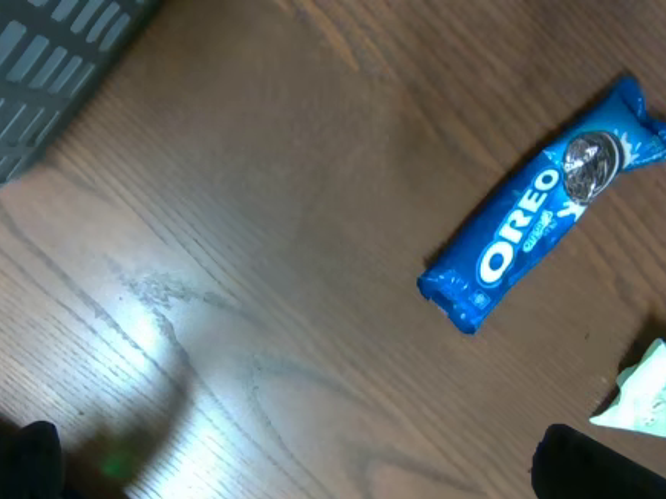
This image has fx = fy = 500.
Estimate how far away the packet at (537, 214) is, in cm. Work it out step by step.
Actual span ≈ 18.5 cm
Edge pixels: (437, 303), (648, 117)
Span in the image = √((648 - 437)² + (303 - 117)²) = 281 px
Distance from the camera = focal length × actual span / span in the image = 500 × 18.5 / 281 = 32.9 cm
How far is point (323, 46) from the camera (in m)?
0.342
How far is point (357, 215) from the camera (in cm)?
36.1
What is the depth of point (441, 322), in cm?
37.3
